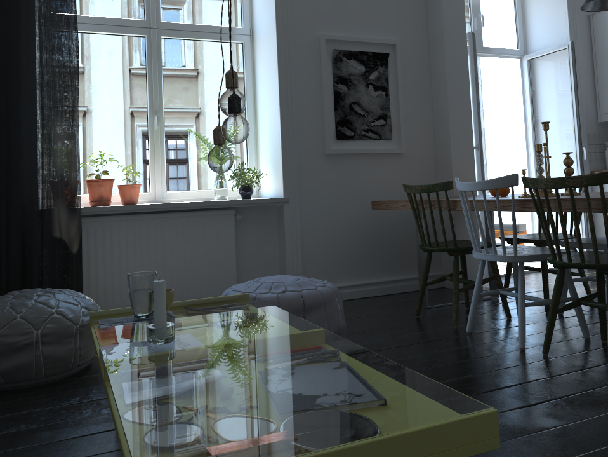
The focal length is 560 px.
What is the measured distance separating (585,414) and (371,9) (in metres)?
3.23

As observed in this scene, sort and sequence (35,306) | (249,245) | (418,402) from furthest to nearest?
(418,402), (249,245), (35,306)

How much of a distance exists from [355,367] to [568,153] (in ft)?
17.9

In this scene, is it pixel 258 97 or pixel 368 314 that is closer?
pixel 368 314

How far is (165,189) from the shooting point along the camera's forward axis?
4.10 metres

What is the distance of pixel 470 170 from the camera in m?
4.38

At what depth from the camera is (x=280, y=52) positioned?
12.8 ft

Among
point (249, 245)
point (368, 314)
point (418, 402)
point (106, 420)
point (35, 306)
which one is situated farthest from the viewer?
point (418, 402)

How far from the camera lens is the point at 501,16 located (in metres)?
14.4

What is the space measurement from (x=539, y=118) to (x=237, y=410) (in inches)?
468

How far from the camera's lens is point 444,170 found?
14.4 ft

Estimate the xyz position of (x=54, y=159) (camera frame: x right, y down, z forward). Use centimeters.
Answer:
(-147, -41, 324)

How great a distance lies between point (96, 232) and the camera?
3498 mm

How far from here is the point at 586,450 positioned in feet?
5.75

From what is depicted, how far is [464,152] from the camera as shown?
4.35m

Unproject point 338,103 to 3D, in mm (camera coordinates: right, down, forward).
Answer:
(260, -931, 4118)

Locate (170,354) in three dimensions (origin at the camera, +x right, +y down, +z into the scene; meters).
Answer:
(-1.97, 1.83, 8.48)

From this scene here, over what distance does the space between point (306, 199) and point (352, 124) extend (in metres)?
0.68

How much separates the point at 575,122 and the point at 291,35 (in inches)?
110

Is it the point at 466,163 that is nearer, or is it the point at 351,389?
the point at 466,163

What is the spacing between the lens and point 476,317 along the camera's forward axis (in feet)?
11.4

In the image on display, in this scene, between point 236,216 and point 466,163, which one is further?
point 466,163

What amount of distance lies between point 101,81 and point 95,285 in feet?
4.76
